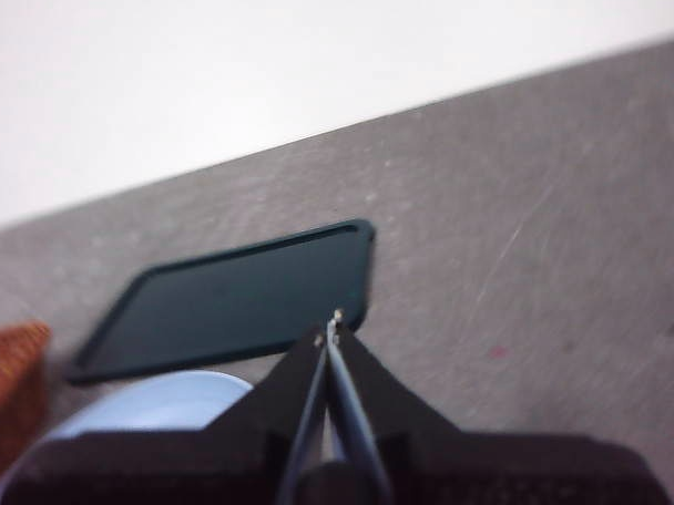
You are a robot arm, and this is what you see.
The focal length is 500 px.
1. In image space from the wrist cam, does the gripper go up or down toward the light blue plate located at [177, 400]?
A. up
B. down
B
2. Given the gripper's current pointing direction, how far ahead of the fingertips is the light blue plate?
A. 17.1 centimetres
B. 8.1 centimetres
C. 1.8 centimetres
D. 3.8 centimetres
A
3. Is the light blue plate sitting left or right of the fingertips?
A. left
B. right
A
